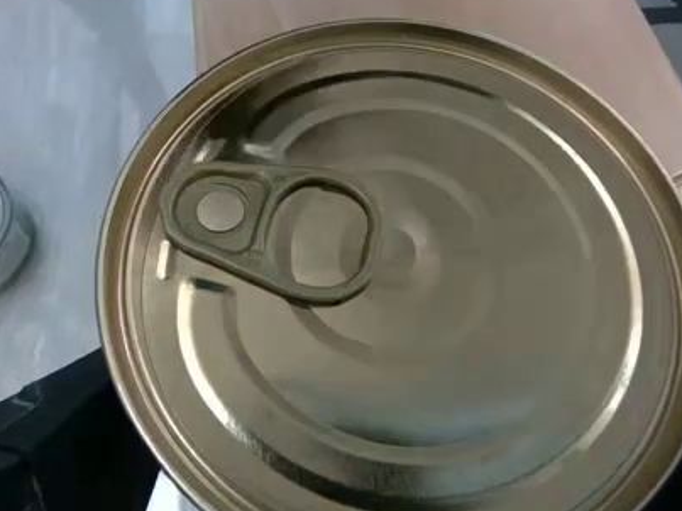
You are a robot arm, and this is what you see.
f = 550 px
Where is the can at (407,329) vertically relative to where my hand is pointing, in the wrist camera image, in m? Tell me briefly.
Roughly 0.016 m up.

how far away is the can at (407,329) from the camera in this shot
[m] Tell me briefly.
Close to 0.081 m.

